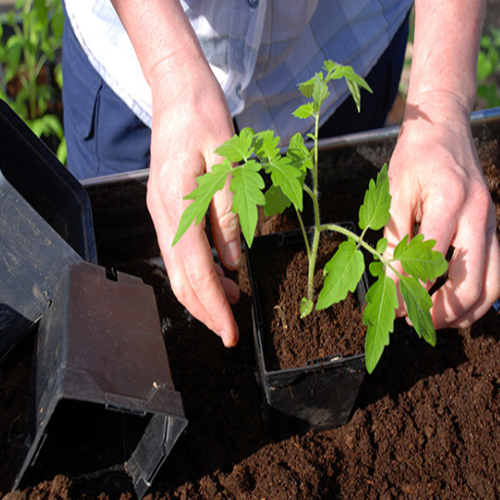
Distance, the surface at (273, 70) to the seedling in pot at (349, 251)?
around 218 millimetres
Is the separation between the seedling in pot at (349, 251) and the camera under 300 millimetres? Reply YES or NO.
NO
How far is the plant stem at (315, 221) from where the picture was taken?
around 457 millimetres
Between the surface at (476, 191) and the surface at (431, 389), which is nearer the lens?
the surface at (476, 191)
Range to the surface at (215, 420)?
around 528 millimetres
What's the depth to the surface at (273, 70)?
around 593 millimetres
